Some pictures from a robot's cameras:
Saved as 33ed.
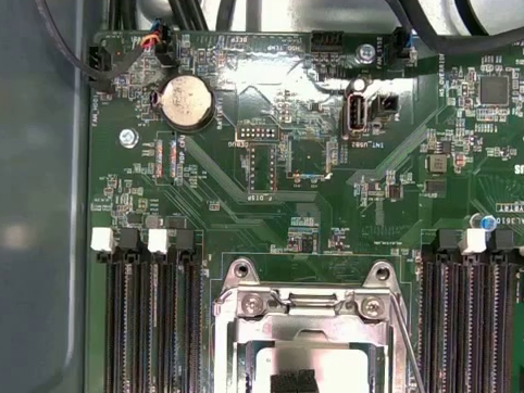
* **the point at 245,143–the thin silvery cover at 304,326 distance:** 75 mm
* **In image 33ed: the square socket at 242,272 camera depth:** 172 mm
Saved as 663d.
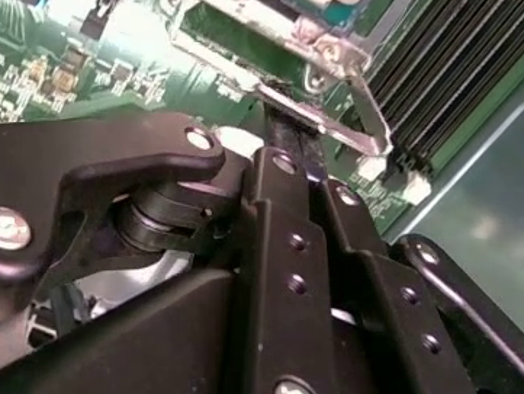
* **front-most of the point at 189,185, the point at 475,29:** the point at 189,185
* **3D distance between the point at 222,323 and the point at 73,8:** 124 mm
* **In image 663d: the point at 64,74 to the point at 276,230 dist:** 134 mm
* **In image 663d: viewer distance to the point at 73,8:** 166 mm
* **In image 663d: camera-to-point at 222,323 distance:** 80 mm
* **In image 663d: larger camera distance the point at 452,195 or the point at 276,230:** the point at 452,195
